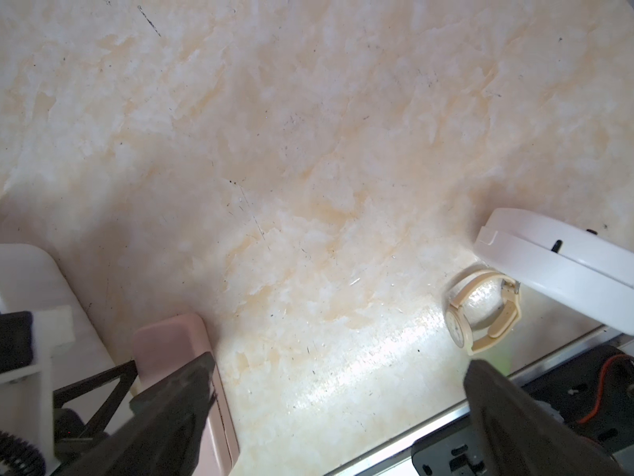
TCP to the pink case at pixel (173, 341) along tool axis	133 mm
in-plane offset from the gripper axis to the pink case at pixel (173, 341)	167 mm to the left, 124 mm down
